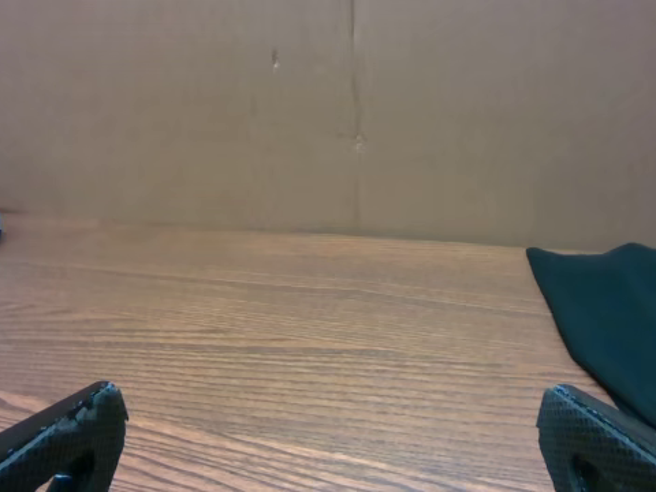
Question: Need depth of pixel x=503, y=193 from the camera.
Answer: Roughly 58.3 centimeters.

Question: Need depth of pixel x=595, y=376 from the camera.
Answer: Roughly 36.2 centimeters.

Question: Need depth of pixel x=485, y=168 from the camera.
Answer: Roughly 57.5 centimeters.

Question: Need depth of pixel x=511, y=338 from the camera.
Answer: Roughly 42.0 centimeters.

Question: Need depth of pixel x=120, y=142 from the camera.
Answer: Roughly 66.6 centimeters.

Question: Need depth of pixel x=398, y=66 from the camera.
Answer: Roughly 53.9 centimeters.

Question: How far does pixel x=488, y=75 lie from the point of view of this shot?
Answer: Roughly 52.3 centimeters.

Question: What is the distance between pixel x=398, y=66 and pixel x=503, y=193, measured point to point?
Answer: Roughly 21.4 centimeters.

